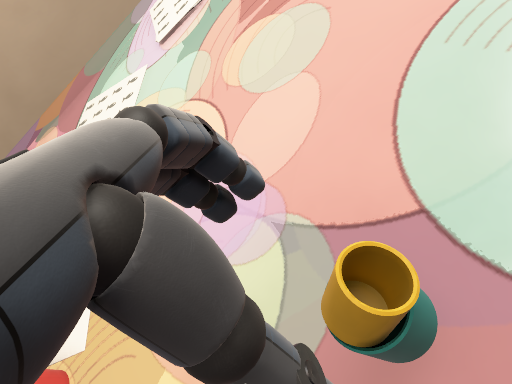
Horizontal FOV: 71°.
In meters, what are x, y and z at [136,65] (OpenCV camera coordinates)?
(-0.245, -0.260, 0.743)

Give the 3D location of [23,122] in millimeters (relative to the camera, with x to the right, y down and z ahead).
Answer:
(-944, -282, 1469)

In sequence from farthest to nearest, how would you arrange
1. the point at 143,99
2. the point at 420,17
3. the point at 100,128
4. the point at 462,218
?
the point at 143,99 → the point at 420,17 → the point at 462,218 → the point at 100,128

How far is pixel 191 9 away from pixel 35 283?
0.733 meters

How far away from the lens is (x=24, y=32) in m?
1.263

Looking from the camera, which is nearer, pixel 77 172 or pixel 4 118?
pixel 77 172

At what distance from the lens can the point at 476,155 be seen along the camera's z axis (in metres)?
0.255

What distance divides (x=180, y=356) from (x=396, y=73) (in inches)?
12.70

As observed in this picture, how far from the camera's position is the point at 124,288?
0.068 meters

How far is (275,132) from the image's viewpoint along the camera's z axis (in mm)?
395

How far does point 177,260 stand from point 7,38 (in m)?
1.559

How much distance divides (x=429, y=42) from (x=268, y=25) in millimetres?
243

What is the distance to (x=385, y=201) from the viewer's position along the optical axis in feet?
0.925

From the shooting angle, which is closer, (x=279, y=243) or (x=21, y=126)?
(x=279, y=243)

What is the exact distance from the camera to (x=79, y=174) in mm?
70

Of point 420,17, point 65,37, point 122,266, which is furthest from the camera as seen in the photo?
point 65,37

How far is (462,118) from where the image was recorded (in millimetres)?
273

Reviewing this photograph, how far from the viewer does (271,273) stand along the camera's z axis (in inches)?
12.53

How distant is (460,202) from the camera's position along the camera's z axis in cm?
24.8

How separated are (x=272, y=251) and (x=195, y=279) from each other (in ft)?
0.844

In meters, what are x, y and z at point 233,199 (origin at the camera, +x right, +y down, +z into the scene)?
(-0.012, 0.004, 0.186)

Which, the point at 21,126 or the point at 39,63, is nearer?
the point at 39,63
